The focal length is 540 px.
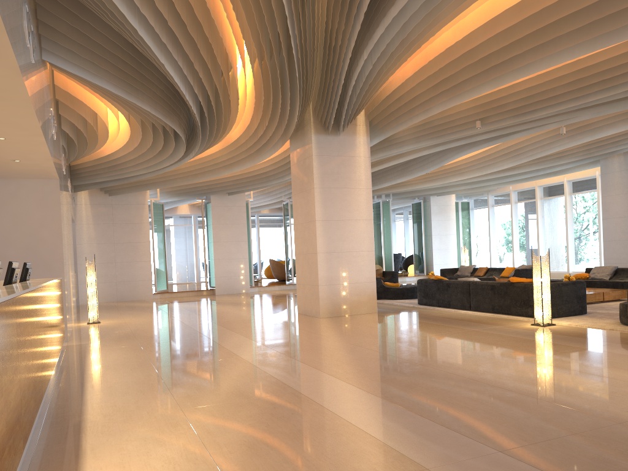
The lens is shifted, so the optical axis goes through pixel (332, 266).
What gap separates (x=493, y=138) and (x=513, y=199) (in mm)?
10536

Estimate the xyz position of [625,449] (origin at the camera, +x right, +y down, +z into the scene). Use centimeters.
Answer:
(167, 104, 309)

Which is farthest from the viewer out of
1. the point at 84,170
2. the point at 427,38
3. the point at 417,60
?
the point at 84,170

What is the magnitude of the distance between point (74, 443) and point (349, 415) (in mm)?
1887

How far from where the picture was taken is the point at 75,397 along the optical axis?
4940mm

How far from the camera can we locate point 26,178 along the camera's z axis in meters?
8.46

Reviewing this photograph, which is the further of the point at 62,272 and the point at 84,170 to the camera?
the point at 84,170

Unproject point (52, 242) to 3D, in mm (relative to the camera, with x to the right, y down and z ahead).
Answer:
(-4436, -385, 8604)

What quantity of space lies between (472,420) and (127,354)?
16.7 feet

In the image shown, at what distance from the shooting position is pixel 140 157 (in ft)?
43.3

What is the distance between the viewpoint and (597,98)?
28.6 feet

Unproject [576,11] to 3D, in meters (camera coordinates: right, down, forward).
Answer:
(2.79, -2.93, 6.24)

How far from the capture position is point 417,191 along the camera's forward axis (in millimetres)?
21964

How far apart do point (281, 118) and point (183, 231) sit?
55.8ft

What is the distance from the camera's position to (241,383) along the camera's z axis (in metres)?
5.20

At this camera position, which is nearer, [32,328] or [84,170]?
[32,328]

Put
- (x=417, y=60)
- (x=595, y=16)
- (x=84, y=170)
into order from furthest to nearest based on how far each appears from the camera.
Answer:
(x=84, y=170) → (x=417, y=60) → (x=595, y=16)

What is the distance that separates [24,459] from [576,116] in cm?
986

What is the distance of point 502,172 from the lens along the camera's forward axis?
17.3m

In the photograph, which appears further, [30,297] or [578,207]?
[578,207]

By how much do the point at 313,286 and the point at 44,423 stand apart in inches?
269

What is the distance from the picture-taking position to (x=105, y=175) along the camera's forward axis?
14515 millimetres

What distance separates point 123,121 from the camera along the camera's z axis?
1225 cm
